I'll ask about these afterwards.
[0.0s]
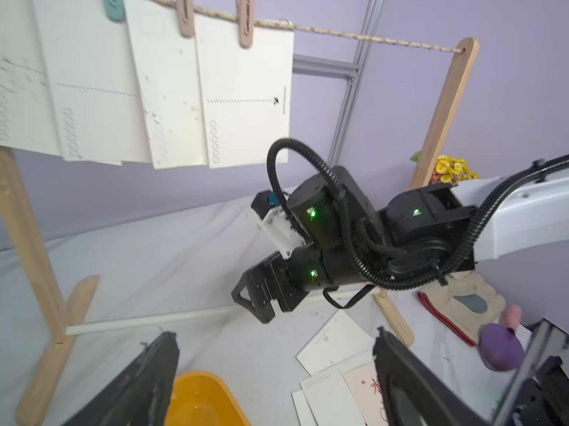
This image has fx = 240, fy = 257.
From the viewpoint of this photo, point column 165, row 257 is 538mm away.
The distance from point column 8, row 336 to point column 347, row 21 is 1001mm.
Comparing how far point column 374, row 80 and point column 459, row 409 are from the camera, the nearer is point column 459, row 409.
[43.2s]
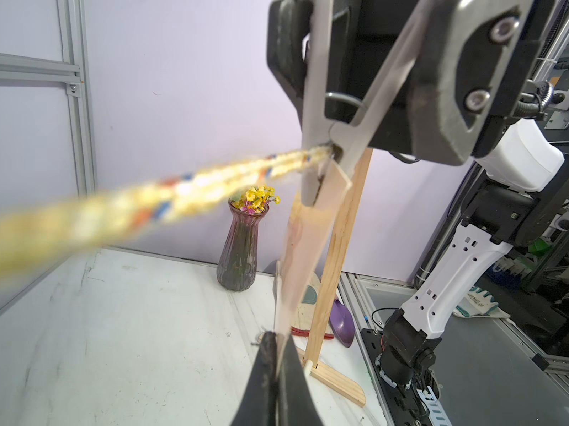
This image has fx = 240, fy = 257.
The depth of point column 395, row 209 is 724mm.
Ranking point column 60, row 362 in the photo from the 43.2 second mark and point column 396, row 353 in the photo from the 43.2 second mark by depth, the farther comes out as point column 396, row 353 in the photo from the 43.2 second mark.
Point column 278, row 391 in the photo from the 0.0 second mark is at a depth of 375mm.
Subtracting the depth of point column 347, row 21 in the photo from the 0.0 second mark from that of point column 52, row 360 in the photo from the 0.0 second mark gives -362mm.
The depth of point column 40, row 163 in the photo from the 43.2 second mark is 476mm.
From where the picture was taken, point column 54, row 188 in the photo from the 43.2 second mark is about 524mm away.
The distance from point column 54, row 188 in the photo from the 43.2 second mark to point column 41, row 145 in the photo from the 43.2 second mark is 96mm.
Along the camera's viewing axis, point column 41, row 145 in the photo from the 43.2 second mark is 470mm out.
